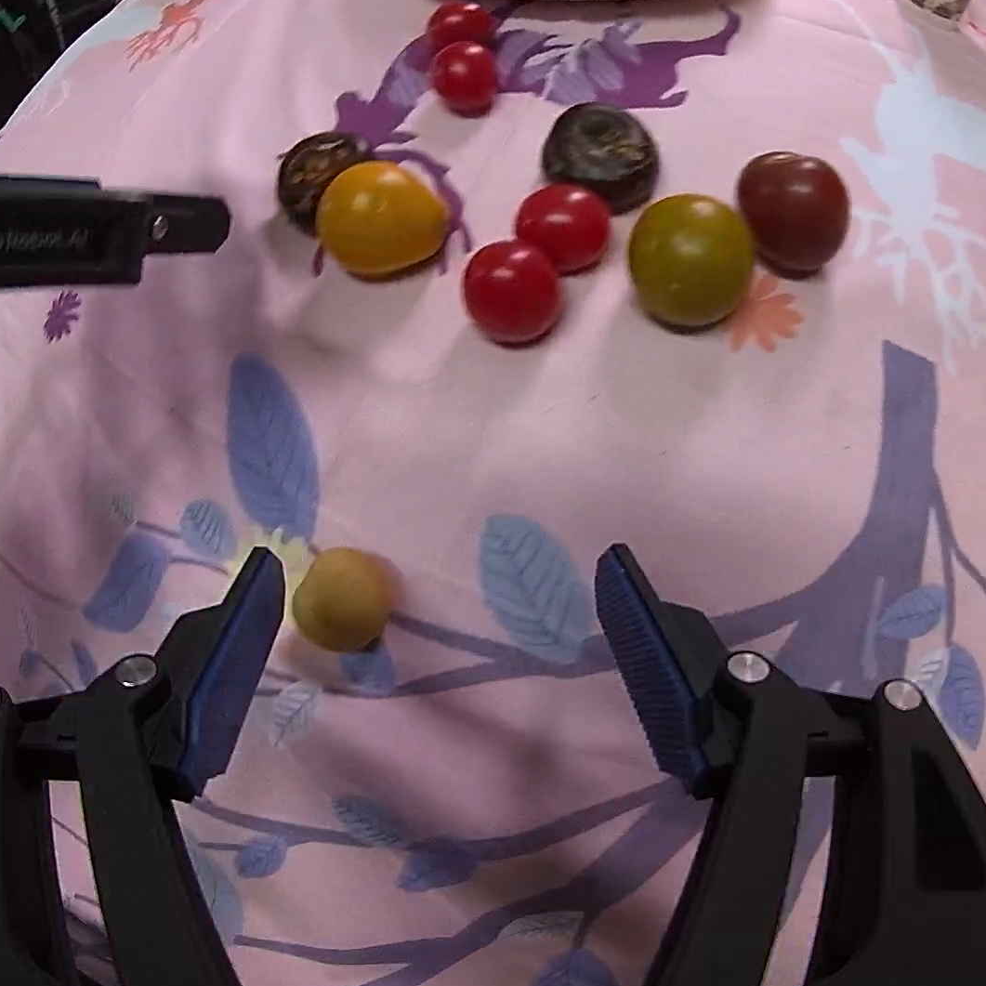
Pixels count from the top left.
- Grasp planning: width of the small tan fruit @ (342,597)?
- 1.0 inches
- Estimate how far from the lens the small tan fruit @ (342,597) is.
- 5.4 inches
